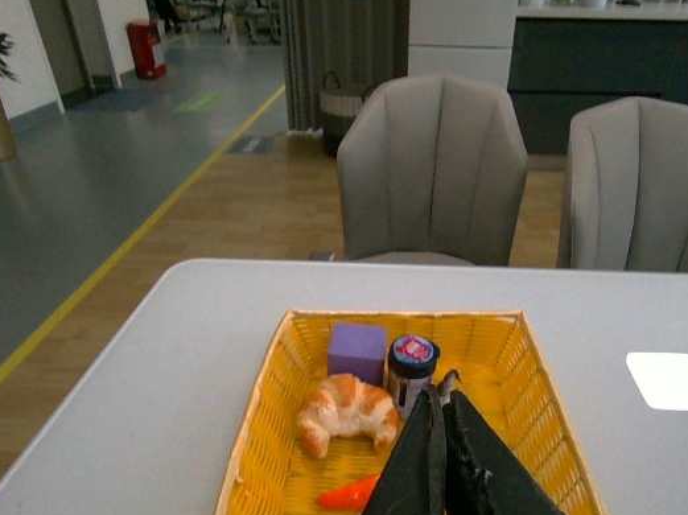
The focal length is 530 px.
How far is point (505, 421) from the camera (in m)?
0.536
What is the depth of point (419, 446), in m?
0.081
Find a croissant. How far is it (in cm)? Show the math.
Position in the image: (347, 407)
Edges: (298, 421), (393, 405)
Size in the image = √((393 − 298)² + (421 − 405)²) = 96 px
Physical size ≈ 9.1 cm
Distance = focal length × physical size ÷ size in the image = 530 × 9.1 ÷ 96 = 50.2 cm
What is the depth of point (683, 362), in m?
0.648
